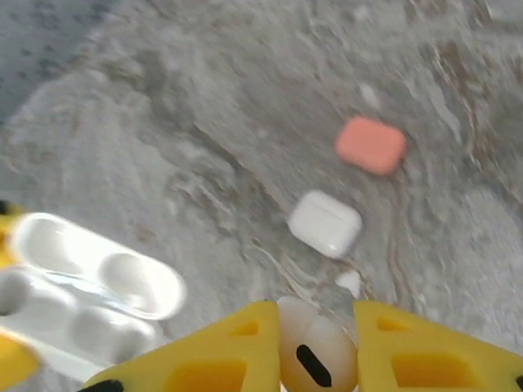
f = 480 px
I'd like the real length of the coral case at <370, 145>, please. 6.1 cm
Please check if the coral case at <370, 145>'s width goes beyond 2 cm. yes
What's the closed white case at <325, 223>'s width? 5.8 cm
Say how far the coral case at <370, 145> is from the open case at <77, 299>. 29.2 cm
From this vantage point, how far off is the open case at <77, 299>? 15.9 cm
